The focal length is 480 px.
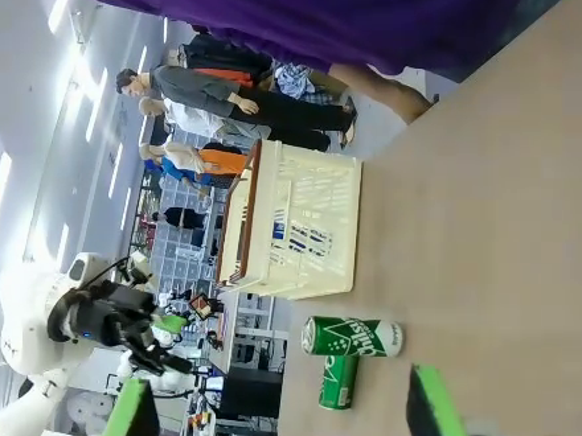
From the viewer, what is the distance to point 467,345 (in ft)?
1.616

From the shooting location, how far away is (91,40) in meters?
4.644

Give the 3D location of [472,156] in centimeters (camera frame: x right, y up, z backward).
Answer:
(22.1, 7.4, -54.6)

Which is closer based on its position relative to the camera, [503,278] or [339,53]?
[503,278]

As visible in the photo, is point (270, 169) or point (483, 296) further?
point (270, 169)

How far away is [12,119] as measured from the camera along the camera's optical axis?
3239mm

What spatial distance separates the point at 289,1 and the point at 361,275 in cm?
46.9

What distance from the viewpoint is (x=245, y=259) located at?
2.640ft

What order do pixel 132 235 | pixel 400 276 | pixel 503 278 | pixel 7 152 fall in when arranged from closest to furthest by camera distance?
pixel 503 278 → pixel 400 276 → pixel 7 152 → pixel 132 235

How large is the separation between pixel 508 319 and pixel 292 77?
3.382 meters

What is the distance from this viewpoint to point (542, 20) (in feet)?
1.403

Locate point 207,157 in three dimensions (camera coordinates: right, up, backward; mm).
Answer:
(-803, 583, -4503)

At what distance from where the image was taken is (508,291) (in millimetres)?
445

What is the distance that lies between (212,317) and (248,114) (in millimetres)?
1781

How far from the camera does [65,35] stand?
12.833 feet

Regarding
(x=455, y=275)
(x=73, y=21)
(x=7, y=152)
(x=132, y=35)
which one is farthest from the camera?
(x=132, y=35)

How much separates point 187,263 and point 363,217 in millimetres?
4737

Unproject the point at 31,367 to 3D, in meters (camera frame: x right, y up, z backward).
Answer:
(-0.373, -0.218, -0.593)

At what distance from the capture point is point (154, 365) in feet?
2.043

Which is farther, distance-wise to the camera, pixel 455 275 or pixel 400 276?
pixel 400 276

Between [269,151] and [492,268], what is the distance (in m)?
0.476

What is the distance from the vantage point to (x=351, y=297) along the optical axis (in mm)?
838

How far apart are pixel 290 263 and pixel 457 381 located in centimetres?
39.1
